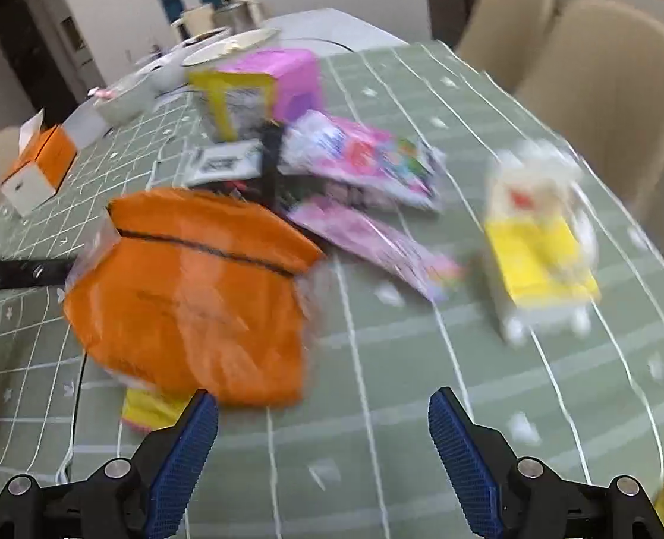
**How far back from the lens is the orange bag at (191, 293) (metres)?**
0.185 metres.

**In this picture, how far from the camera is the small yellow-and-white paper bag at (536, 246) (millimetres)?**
181 millimetres.

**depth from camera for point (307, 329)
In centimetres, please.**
20.9 centimetres.

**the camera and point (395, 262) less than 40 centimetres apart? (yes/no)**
Yes.

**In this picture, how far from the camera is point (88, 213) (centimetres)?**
36.5 centimetres.

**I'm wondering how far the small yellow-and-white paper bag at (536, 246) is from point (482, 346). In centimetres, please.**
6.3 centimetres.

